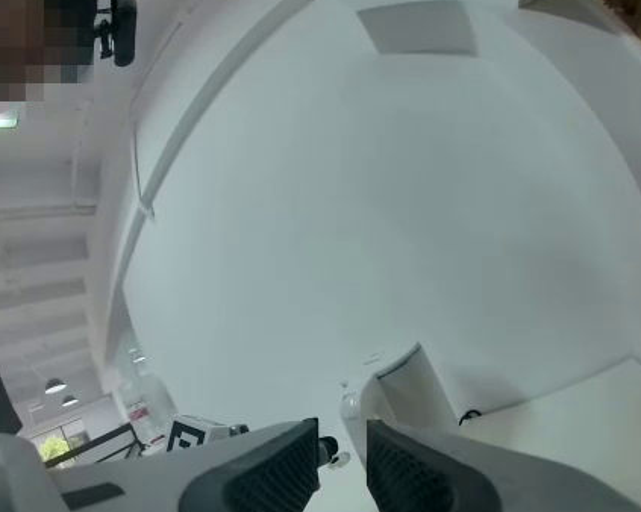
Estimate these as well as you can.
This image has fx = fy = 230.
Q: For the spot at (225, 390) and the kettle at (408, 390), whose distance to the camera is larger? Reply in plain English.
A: The spot at (225, 390) sits farther back.
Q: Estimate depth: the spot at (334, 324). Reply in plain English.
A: Estimated at 54.4 cm.
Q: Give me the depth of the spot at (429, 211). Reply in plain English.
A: 43.6 cm from the camera.
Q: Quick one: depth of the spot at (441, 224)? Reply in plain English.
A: Around 42.2 cm.
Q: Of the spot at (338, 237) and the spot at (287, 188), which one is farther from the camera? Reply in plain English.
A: The spot at (287, 188), it's more distant.
